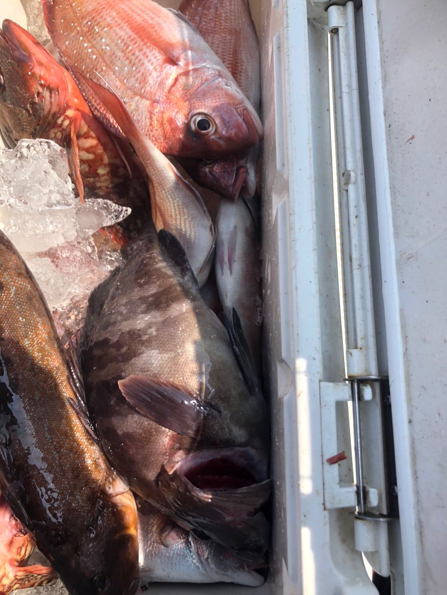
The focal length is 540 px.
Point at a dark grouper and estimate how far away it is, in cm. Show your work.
Position in the image: (178, 399)
Edges: (130, 246), (251, 560)
Size in pixels = √((251 − 130)² + (560 − 246)²) = 337 px
Physical size ≈ 34.1 cm
Depth = focal length × physical size ÷ size in pixels = 540 × 34.1 ÷ 337 = 54.6 cm
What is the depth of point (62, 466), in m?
0.54
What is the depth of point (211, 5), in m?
0.73
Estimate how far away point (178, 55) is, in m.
0.65
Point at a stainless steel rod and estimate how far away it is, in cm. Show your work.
Position in the image: (358, 446)
Edges: (355, 380), (362, 513)
Size in pixels = √((362 − 355)² + (513 − 380)²) = 133 px
Physical size ≈ 11.3 cm
Depth = focal length × physical size ÷ size in pixels = 540 × 11.3 ÷ 133 = 45.9 cm
